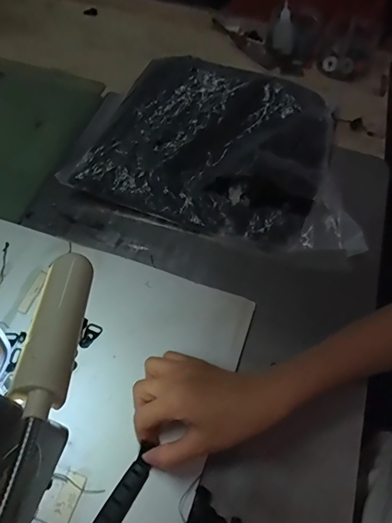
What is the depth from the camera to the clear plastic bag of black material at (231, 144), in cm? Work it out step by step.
Opposite edges: (57, 173), (367, 246)
Real size across the line of sight ≈ 40.9 cm
Apparent size = √((367 − 57)² + (246 − 173)²) = 318 px
Focal length ≈ 390 px
Distance = focal length × real size / apparent size = 390 × 40.9 / 318 = 50.2 cm
